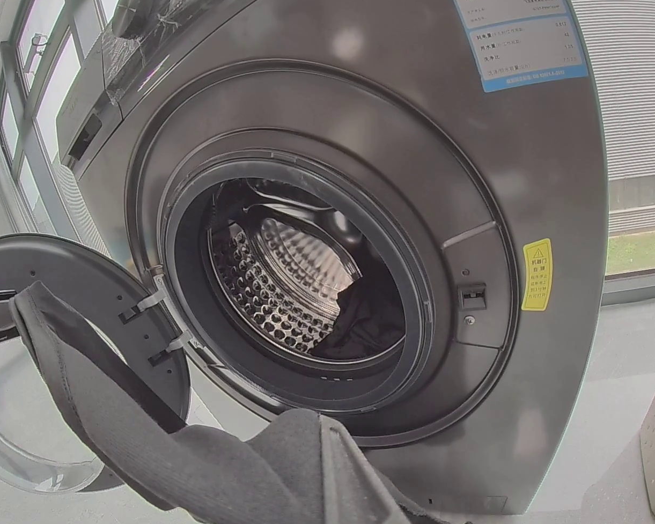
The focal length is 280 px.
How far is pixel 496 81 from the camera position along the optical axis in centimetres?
12.8

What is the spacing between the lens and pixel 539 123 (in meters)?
0.13

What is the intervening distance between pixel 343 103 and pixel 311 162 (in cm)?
4.7

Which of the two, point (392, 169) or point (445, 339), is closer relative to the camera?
point (392, 169)

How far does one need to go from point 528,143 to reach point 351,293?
356 millimetres

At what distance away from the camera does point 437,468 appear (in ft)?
1.00

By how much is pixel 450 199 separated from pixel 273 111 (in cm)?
13.8

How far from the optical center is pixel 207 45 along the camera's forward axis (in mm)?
170

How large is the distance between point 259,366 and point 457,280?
0.30m

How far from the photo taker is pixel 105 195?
30.7 cm

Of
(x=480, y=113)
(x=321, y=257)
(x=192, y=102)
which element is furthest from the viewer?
(x=321, y=257)

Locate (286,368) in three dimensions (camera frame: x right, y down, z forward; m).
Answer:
(-0.060, 0.158, 0.397)

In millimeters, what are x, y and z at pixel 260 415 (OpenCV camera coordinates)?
(-108, 252, 412)

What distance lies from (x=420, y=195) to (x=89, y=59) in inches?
15.65

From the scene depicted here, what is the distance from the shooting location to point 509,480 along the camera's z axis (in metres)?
0.27

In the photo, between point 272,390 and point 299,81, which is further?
point 272,390

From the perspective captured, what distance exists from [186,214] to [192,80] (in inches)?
5.50

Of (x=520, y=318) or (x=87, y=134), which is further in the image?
(x=87, y=134)

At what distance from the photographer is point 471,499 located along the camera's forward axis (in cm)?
31.6

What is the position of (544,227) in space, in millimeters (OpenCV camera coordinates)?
(137, -23, 152)

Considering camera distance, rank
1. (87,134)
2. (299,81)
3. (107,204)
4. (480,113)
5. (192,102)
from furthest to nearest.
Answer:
(107,204) → (87,134) → (192,102) → (299,81) → (480,113)

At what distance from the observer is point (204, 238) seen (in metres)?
0.37

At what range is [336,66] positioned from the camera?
0.510ft
